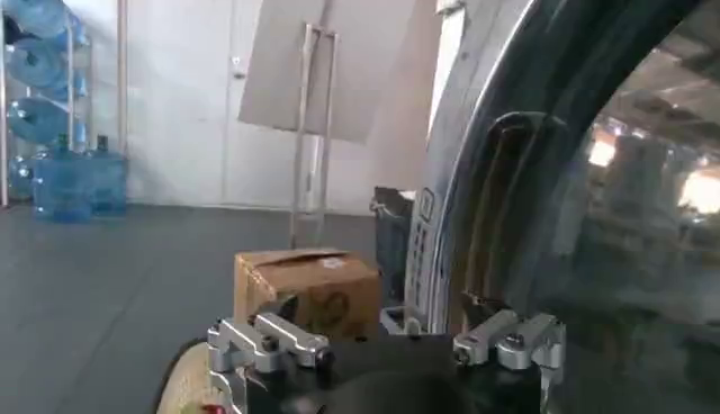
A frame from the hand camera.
### Of the spot at pixel column 102, row 153 and the spot at pixel column 36, row 200, which lies nearer to the camera?
Comparing the spot at pixel column 102, row 153 and the spot at pixel column 36, row 200, the smaller distance from the camera belongs to the spot at pixel column 36, row 200.

### what is distance of the spot at pixel column 203, row 36 to the camera
The spot at pixel column 203, row 36 sits 2.67 m from the camera.

### The spot at pixel column 183, row 371 vs the spot at pixel column 196, row 138: is the first one nearer the camera? (Y/N)
Y.

### Depth reading at the spot at pixel column 296, row 267?
The spot at pixel column 296, row 267 sits 1.08 m from the camera.

### What's the depth of the spot at pixel column 182, row 197 in this frame?
The depth at the spot at pixel column 182, row 197 is 2.81 m.

### How far from the spot at pixel column 203, row 36 is the spot at pixel column 196, row 138?
Taking depth into account, the spot at pixel column 196, row 138 and the spot at pixel column 203, row 36 are 0.73 m apart.

### Please estimate how far the spot at pixel column 183, row 371 lies from the spot at pixel column 36, row 200.
Taking depth into account, the spot at pixel column 183, row 371 and the spot at pixel column 36, row 200 are 2.14 m apart.

